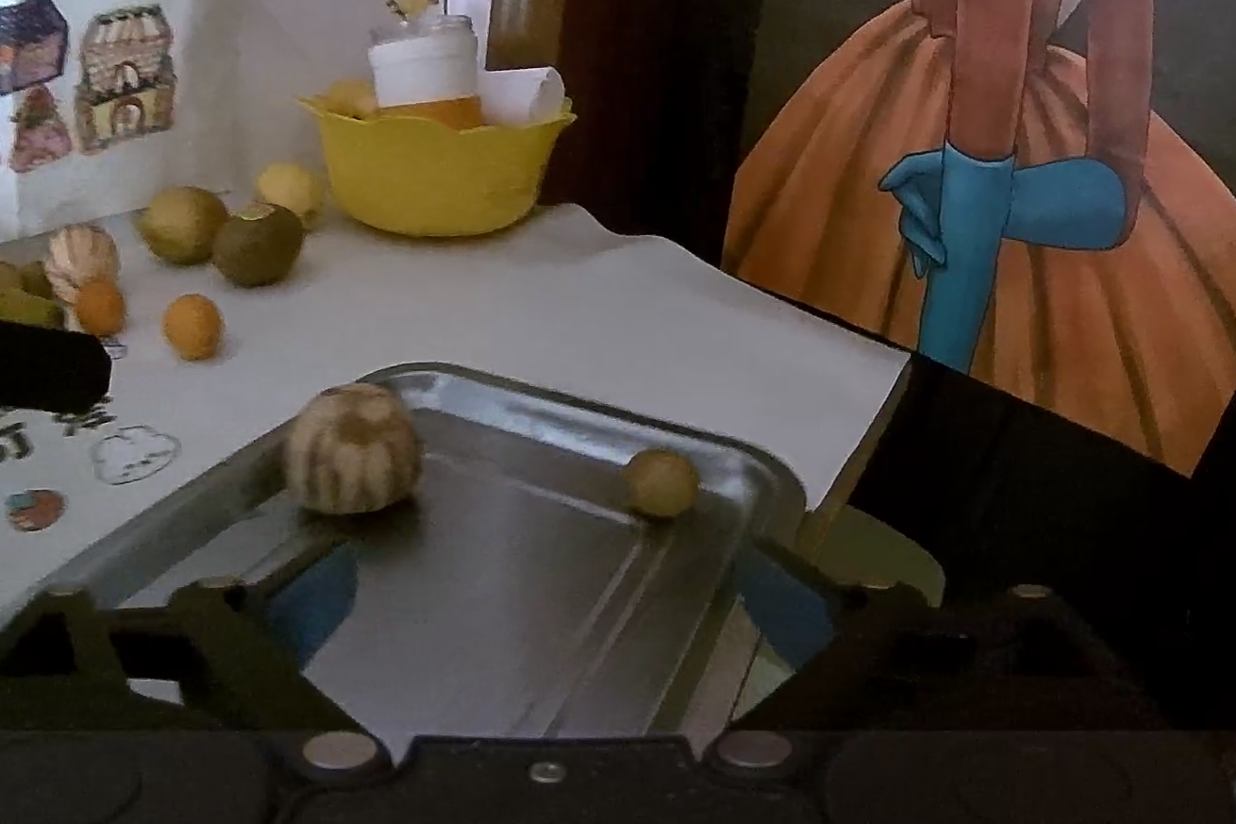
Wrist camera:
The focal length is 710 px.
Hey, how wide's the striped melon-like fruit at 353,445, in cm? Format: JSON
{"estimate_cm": 5.2}

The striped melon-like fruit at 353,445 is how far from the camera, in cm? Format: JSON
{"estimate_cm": 23.8}

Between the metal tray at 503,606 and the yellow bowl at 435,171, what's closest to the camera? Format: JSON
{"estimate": "metal tray"}

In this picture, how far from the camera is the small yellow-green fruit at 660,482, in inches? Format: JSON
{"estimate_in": 9.9}

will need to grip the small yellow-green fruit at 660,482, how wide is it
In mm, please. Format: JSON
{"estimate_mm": 28}

